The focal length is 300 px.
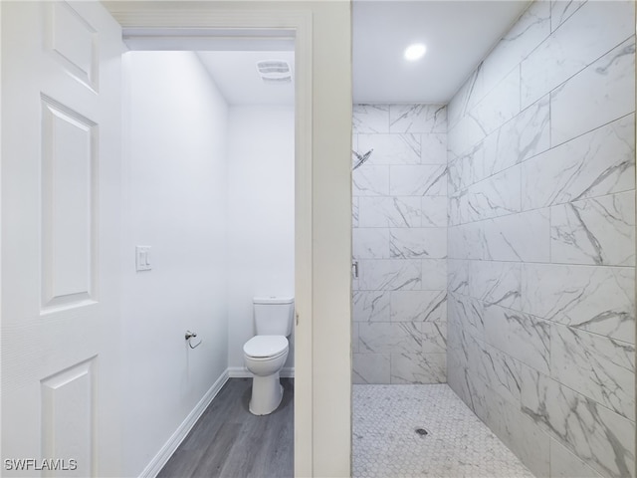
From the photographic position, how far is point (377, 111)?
2646 mm

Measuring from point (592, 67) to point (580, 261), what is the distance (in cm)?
79

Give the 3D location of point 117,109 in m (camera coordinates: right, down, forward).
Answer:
(-0.78, -0.51, 1.17)

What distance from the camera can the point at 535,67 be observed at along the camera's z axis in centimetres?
154

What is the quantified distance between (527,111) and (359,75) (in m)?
1.14

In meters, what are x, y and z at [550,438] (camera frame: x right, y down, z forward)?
(1.09, 0.94, 1.41)

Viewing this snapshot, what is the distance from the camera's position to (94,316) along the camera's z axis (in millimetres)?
1027

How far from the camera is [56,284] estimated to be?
89 centimetres

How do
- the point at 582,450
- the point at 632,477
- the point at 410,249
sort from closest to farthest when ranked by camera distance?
1. the point at 632,477
2. the point at 582,450
3. the point at 410,249

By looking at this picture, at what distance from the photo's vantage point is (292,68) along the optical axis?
2270 millimetres

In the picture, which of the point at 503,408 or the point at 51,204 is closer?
the point at 51,204

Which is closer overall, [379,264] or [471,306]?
[471,306]

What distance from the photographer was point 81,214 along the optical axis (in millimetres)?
979

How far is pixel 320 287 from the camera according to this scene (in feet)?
4.11

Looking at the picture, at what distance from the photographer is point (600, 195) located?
46.4 inches

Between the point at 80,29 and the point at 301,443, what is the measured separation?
5.56 feet

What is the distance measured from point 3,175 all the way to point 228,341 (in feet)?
7.47

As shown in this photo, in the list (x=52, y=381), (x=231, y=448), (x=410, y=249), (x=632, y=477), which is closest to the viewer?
(x=52, y=381)

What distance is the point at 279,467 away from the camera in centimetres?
158

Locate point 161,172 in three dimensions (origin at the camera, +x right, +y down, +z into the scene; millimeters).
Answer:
(-867, -366, 1663)

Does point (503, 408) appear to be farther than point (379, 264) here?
No

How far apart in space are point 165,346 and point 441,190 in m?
2.36

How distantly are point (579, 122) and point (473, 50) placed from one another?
101 cm
